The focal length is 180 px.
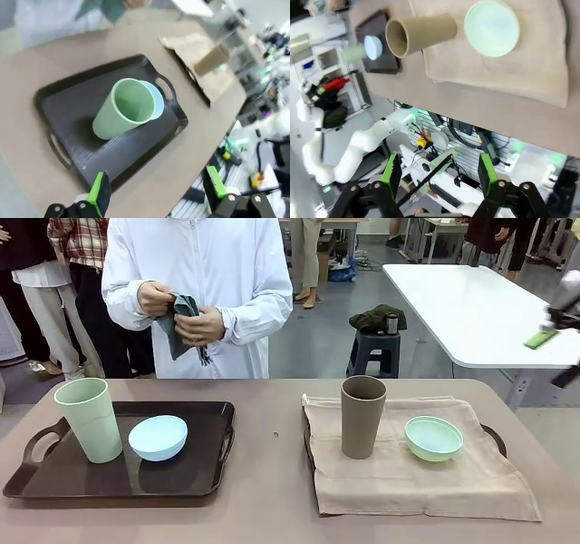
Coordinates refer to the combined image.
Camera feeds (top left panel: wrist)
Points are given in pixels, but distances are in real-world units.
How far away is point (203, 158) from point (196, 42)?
0.618m

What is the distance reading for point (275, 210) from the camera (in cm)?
90.2

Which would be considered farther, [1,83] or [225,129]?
[225,129]

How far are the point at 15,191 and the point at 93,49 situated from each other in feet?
1.456

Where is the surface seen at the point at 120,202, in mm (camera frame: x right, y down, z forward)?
(-60, 222, 380)

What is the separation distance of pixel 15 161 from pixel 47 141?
0.090m

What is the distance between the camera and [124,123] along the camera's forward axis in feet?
0.967

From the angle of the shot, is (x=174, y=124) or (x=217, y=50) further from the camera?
(x=217, y=50)

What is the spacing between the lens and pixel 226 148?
3.006 feet

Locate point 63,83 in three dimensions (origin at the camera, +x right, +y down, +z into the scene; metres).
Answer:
(-0.202, -0.063, 0.401)

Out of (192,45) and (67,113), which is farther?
(192,45)

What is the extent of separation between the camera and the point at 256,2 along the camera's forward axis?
302.5 cm

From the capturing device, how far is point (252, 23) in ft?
11.015

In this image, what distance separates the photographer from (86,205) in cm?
8.9

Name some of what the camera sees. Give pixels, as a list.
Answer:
- green tumbler (126, 109)

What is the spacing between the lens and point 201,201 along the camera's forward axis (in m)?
0.662

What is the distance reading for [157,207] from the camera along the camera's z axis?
1.386ft

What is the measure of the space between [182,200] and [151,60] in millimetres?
559
